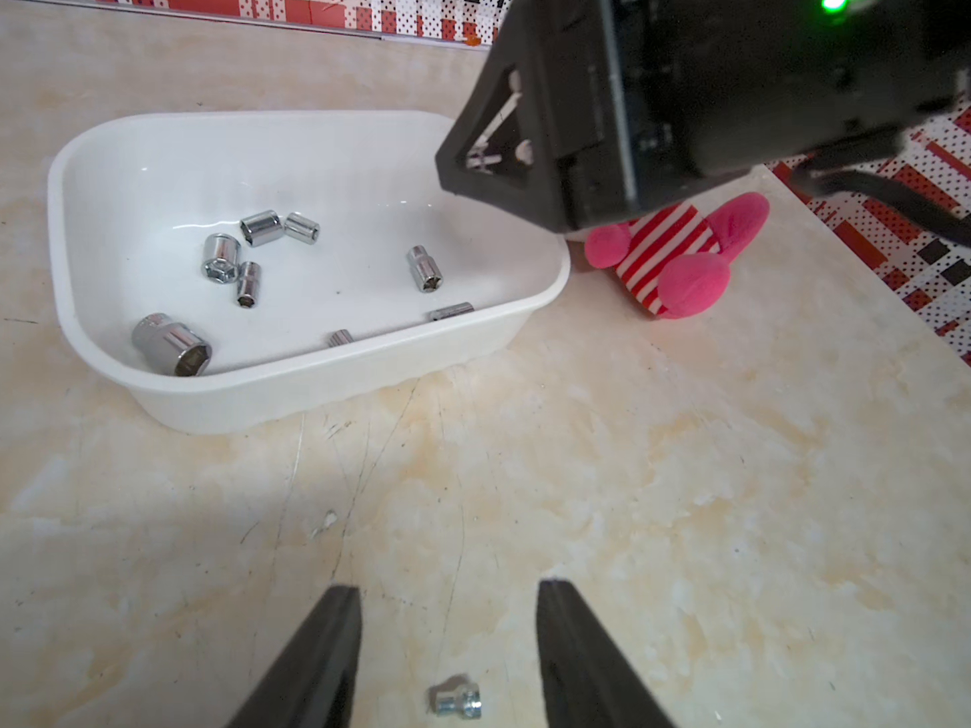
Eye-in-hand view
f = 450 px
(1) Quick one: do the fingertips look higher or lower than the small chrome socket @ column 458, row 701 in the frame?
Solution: higher
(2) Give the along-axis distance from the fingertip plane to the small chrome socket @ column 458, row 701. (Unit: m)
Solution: around 0.041 m
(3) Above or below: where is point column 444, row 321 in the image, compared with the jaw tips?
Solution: above
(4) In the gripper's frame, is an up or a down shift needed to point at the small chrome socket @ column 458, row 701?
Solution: down
